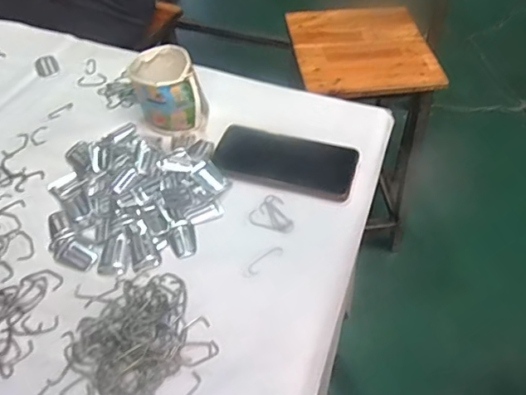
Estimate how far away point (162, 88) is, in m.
0.587
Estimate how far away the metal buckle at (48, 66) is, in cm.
70.1
